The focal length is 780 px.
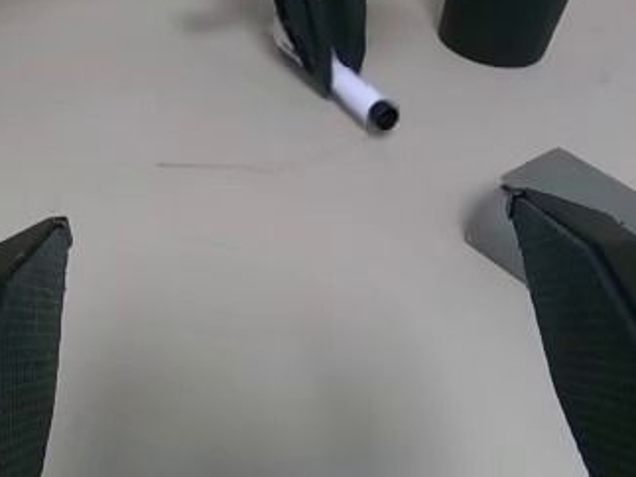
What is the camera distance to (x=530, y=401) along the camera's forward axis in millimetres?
272

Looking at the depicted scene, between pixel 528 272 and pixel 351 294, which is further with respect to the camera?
pixel 351 294

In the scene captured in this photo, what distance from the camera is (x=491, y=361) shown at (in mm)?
282

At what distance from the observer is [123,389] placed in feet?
0.810

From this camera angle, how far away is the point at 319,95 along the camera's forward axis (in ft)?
1.304

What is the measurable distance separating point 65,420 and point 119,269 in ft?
0.221

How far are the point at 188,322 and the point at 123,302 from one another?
2.5 cm

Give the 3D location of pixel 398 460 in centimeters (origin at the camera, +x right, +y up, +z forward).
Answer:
(2.4, -6.8, 24.7)

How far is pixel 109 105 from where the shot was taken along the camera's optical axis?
14.18 inches

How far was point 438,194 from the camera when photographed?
0.350 meters

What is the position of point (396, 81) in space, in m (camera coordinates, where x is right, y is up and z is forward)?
(0.042, 0.084, 0.420)

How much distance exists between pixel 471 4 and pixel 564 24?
0.105m

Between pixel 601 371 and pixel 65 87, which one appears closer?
pixel 601 371

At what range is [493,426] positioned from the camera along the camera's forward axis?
0.859 ft

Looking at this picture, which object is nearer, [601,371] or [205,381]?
[601,371]

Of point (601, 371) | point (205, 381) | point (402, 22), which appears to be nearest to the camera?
point (601, 371)

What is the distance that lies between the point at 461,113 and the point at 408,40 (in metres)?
0.078

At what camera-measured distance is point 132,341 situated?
26.1 cm

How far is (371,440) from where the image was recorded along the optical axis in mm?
250

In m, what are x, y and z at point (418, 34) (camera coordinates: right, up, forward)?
(0.059, 0.122, 0.465)

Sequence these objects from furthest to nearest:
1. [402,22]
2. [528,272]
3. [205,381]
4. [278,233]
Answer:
[402,22] → [278,233] → [205,381] → [528,272]

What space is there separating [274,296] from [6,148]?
0.454 feet

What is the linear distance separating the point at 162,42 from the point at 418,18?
0.164 meters
